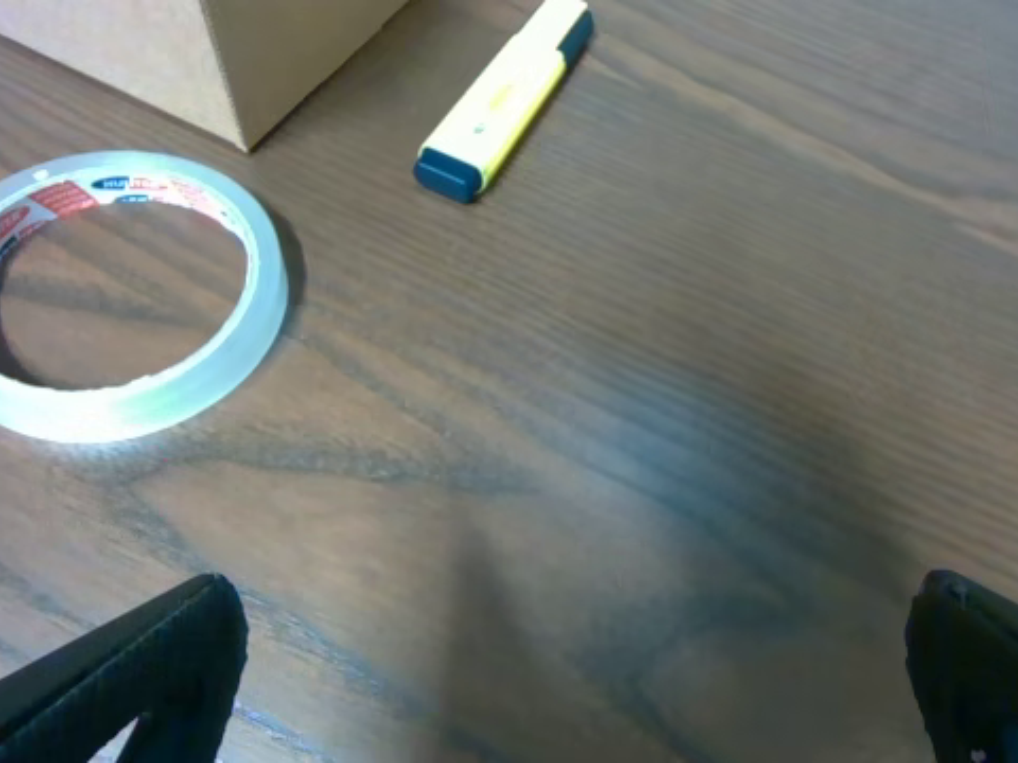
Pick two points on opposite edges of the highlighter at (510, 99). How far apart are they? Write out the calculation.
Physical size ≈ 2.5 cm
Endpoints: (479, 76), (534, 117)
Size in pixels = √((534 - 479)² + (117 - 76)²) = 69 px
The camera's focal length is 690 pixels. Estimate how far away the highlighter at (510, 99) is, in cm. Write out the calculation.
Depth = focal length × physical size / size in pixels = 690 × 2.5 / 69 = 25.0 cm
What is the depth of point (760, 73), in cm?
30.6
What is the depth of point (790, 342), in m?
0.237
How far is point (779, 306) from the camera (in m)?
0.244
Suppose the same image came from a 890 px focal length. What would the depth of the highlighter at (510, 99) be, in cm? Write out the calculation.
Depth = focal length × physical size / size in pixels = 890 × 2.5 / 69 = 32.2 cm
